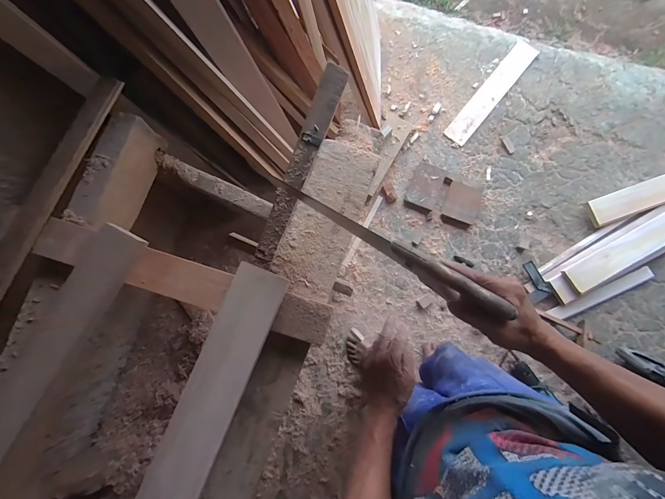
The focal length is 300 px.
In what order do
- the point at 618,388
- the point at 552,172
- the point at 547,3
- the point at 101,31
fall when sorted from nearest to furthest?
1. the point at 618,388
2. the point at 101,31
3. the point at 552,172
4. the point at 547,3

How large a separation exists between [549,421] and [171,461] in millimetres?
607

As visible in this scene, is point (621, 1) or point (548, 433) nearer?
point (548, 433)

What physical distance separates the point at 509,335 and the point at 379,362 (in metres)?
0.23

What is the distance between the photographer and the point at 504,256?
4.328ft

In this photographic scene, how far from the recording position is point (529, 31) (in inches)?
62.31

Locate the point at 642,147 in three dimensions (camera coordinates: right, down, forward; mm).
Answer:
(1397, -458, 1362)

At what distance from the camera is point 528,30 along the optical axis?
1.58 meters

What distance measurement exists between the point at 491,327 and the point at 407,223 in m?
1.02

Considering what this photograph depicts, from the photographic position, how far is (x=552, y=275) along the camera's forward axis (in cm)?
127.5

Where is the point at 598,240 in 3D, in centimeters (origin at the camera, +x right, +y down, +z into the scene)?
(117.8, -4.1, 133.8)

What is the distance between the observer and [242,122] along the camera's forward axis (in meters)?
0.85

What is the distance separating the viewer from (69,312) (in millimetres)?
581

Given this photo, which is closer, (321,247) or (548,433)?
(548,433)

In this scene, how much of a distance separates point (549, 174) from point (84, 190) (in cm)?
167.3

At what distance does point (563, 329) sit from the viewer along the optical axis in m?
1.22

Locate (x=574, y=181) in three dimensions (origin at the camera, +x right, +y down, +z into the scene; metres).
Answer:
(1.081, -0.304, 1.350)

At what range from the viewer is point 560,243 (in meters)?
1.32

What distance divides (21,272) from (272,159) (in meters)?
0.66

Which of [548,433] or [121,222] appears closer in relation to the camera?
[548,433]

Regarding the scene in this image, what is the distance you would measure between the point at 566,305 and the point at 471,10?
1.55m

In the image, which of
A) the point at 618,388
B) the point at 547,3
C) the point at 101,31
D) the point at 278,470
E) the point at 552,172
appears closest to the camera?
the point at 618,388

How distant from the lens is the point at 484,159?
138.5 centimetres
